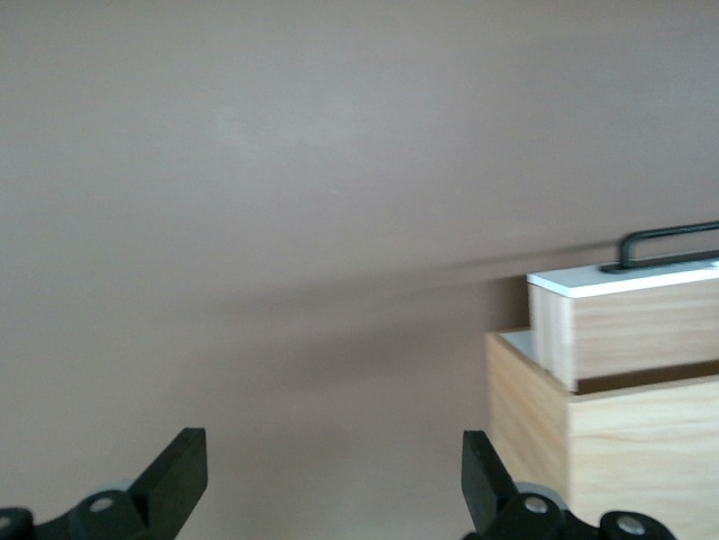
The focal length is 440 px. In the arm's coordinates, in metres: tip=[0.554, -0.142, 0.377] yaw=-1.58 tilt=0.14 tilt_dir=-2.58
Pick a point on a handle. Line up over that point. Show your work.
Handle: at (627, 263)
Going straight down, the gripper lands at: (330, 263)
Gap right in the image ≈ 0.285 m
Gap up in the image ≈ 0.016 m
Image right, in the arm's axes = (cos(yaw), sin(yaw)) = (cos(-1.58), sin(-1.58)) = (-0.009, -1.000)
Image up, in the arm's axes = (-sin(yaw), cos(yaw)) = (1.000, -0.009)
Move = gap right × image right + gap up × image up = 0.285 × (-0.009, -1.000) + 0.016 × (1.000, -0.009) = (0.013, -0.285) m
Goal = tip + move = (0.554, -0.142) + (0.013, -0.285) = (0.567, -0.427) m
Length of the move = √(0.013² + (-0.285)²) = 0.285 m
Lined up already (within 0.02 m)? 0.285 ≥ 0.02, so no
